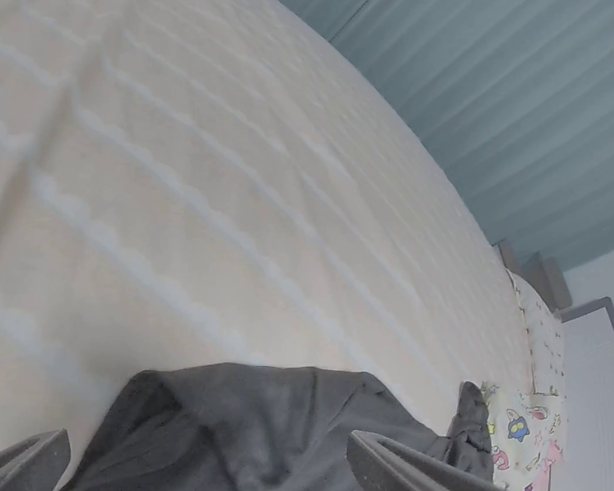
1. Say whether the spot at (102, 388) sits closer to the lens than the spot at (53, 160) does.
Yes
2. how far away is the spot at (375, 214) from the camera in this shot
18.1 in
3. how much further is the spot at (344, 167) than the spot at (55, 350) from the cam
13.6 in
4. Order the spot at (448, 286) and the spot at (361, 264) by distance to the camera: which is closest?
The spot at (361, 264)
